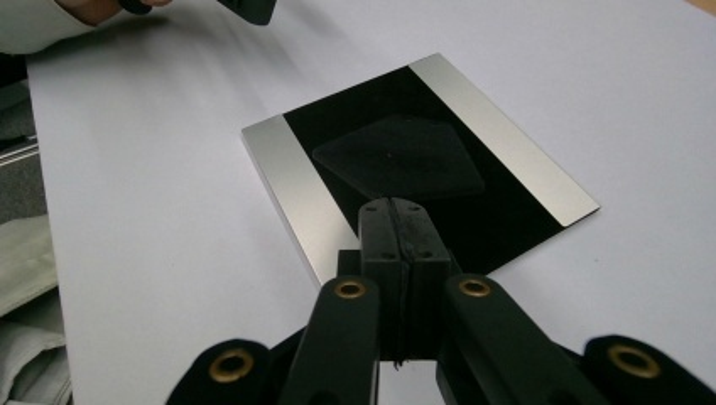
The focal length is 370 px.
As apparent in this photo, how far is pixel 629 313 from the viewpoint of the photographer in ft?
0.583

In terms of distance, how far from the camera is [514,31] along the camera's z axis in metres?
0.293

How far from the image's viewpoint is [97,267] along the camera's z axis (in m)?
0.194

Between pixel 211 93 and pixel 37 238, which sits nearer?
pixel 211 93

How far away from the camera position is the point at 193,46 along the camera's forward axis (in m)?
0.288

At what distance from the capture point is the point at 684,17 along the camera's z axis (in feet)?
0.983

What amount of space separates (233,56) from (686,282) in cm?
31.9

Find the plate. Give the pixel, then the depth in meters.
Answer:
(423,169), 0.220 meters

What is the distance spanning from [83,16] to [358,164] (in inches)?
8.90

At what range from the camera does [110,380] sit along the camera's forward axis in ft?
0.546

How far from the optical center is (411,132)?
0.774 ft

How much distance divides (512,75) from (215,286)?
0.801ft

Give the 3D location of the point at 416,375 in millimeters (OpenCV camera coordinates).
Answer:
(27, 77, 164)

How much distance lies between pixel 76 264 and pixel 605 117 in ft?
1.096

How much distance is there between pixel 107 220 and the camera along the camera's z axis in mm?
209

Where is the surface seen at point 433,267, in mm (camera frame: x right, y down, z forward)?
(16, 14, 78)

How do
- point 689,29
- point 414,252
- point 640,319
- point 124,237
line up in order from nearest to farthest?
point 414,252, point 640,319, point 124,237, point 689,29
